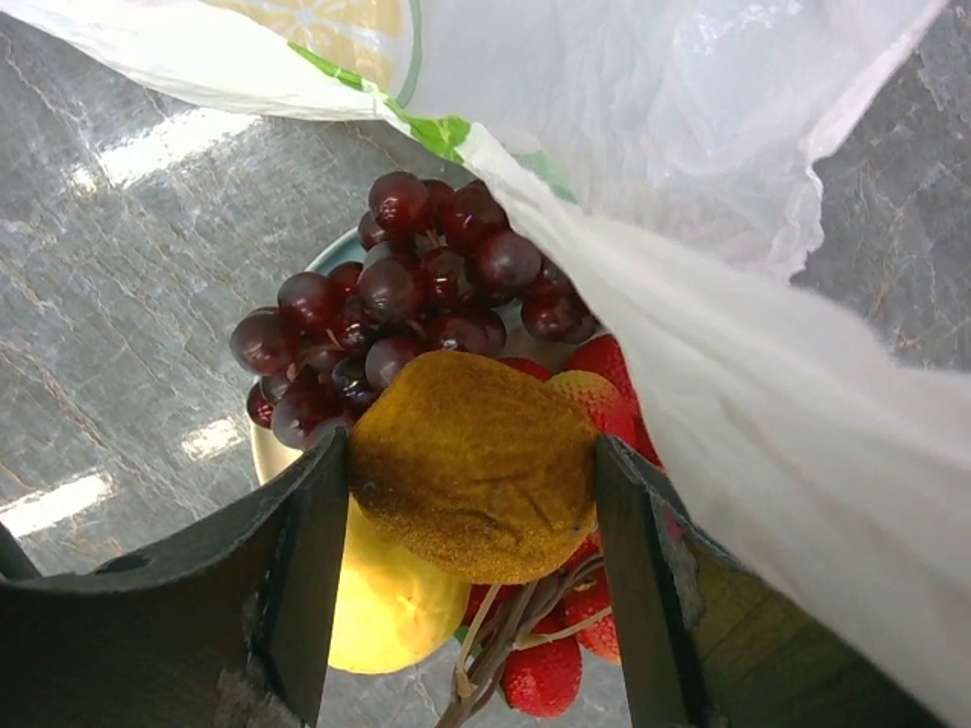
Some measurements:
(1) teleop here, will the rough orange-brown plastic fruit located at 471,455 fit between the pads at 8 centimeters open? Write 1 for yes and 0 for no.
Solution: 1
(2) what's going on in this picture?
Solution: a gripper is holding a fuzzy orange-brown object over a pile of red grapes, strawberry-like red fruit and a yellow fruit, with a white plastic bag beside them on a grey marbled surface.
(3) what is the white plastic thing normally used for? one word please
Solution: carrying
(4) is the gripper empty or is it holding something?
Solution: it's holding something between its two fingers.
